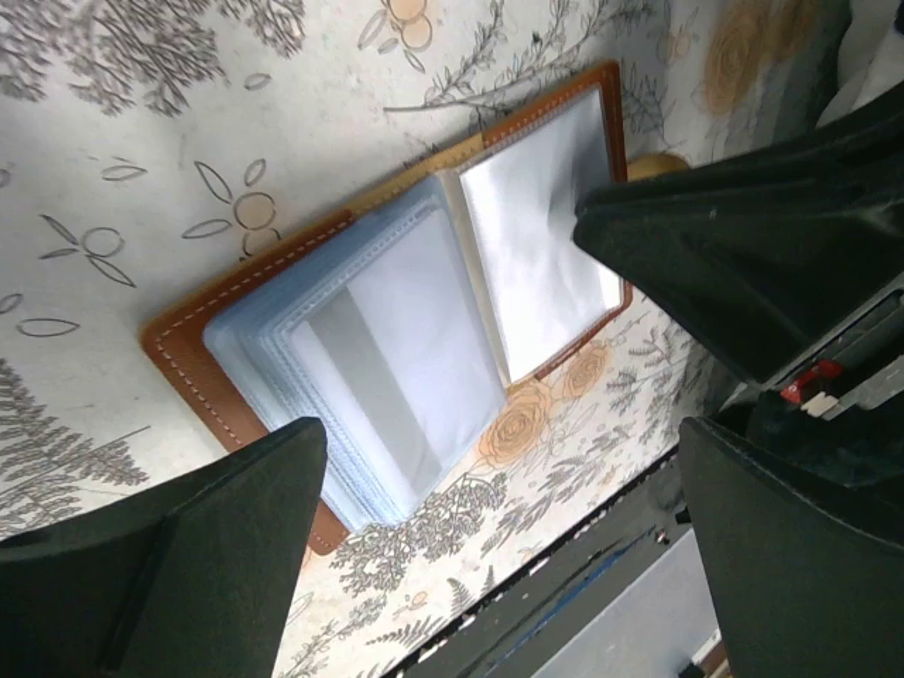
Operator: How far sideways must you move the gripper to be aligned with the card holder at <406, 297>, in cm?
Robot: 3 centimetres to the left
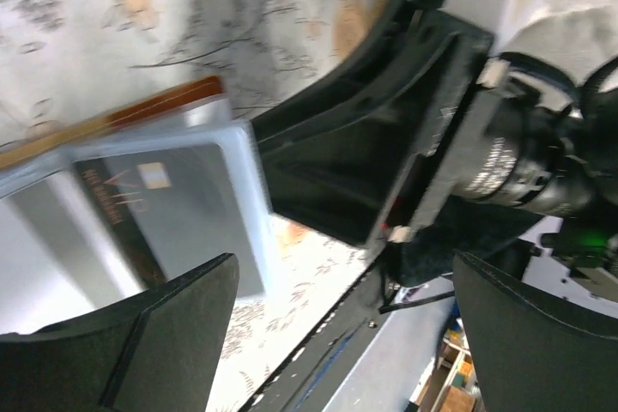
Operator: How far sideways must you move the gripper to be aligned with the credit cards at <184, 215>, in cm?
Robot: 7 centimetres to the left
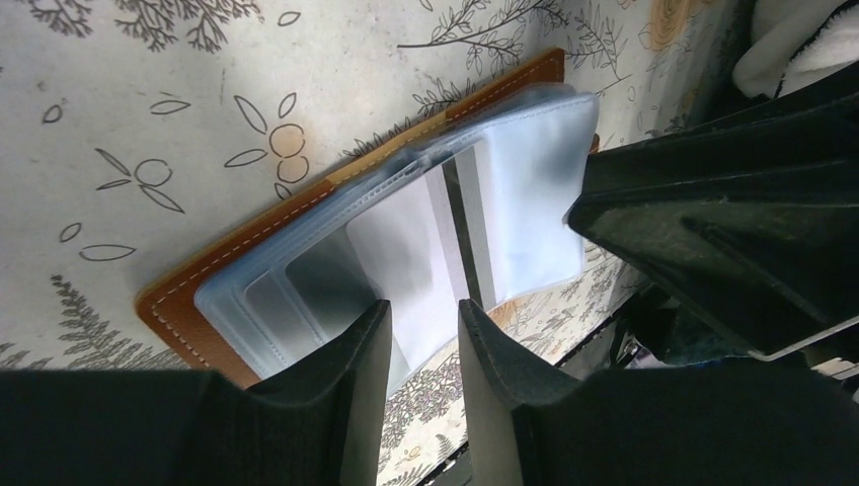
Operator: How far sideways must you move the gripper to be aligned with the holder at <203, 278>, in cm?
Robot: 6 centimetres to the left
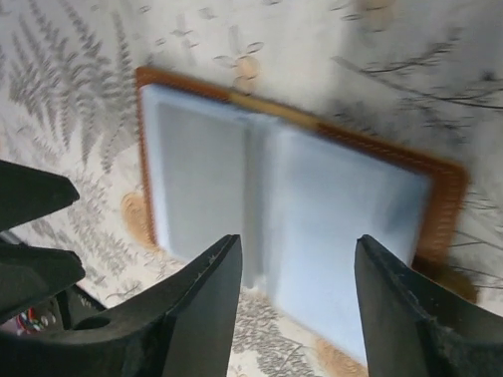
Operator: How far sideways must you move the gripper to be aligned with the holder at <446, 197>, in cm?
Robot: 5 centimetres to the right
